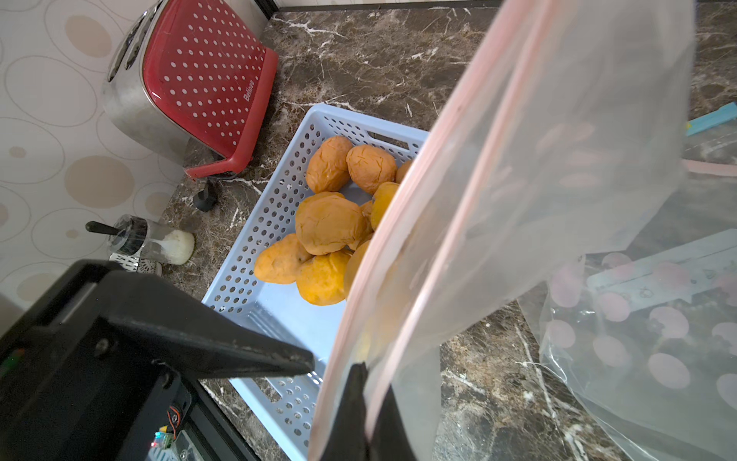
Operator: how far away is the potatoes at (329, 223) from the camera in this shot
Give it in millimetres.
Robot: 285 millimetres
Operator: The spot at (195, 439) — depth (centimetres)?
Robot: 38.9 centimetres
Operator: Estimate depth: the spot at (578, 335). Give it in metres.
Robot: 0.253 metres
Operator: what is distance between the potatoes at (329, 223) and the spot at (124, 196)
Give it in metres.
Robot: 0.581 metres
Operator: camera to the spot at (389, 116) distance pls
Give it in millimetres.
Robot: 420 millimetres
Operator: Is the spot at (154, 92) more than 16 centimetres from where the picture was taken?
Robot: yep
